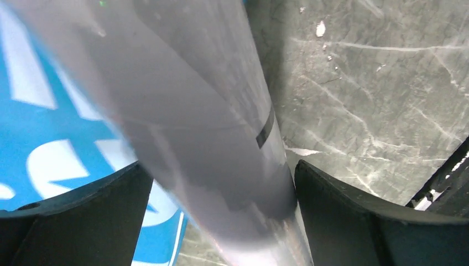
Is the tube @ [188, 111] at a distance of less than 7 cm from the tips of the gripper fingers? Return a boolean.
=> true
